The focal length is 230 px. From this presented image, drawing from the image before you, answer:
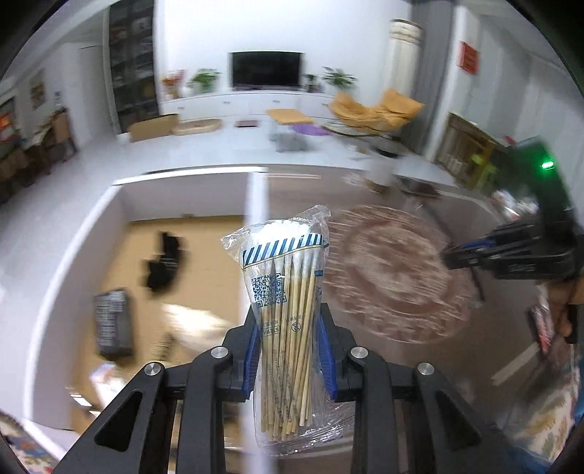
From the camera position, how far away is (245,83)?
7.147 ft

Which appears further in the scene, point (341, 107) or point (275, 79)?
point (275, 79)

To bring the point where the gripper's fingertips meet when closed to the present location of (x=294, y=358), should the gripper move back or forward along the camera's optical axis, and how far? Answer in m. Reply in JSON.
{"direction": "back", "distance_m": 0.027}

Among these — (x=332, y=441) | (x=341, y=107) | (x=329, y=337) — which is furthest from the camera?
(x=341, y=107)

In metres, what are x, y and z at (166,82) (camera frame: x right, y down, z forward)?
(-1.539, -2.187, 1.960)

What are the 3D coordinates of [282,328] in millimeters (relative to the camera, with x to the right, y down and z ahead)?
(-2, 36, 103)

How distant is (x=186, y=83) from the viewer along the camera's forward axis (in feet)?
6.706

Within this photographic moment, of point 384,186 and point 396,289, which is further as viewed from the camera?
point 384,186

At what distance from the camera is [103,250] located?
0.975ft

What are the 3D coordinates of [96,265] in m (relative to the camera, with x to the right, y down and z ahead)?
(-0.317, 0.021, 0.277)

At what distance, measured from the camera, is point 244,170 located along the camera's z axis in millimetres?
360

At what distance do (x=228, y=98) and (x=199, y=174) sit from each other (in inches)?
101.59

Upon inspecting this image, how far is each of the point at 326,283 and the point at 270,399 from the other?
0.252 meters

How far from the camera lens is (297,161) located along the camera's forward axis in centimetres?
178.1

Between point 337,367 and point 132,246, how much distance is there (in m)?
0.424

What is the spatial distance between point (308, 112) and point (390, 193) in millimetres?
2424

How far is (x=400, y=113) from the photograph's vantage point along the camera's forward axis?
1.730m

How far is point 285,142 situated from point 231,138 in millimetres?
579

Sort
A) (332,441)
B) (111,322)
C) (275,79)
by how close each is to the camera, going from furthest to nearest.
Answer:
1. (275,79)
2. (111,322)
3. (332,441)

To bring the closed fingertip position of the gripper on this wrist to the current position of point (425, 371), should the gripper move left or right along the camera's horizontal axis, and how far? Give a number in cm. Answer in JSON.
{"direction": "right", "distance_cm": 5.2}

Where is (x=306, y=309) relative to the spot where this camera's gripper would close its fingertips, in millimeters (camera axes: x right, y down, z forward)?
(10, -8, -26)

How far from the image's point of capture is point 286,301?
105mm

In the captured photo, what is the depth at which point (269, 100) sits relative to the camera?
2.264m

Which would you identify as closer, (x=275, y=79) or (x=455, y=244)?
(x=455, y=244)

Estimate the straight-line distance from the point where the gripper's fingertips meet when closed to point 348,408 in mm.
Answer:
192

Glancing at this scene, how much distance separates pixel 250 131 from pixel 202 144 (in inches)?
22.71

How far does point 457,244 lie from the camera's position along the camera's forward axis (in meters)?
0.431
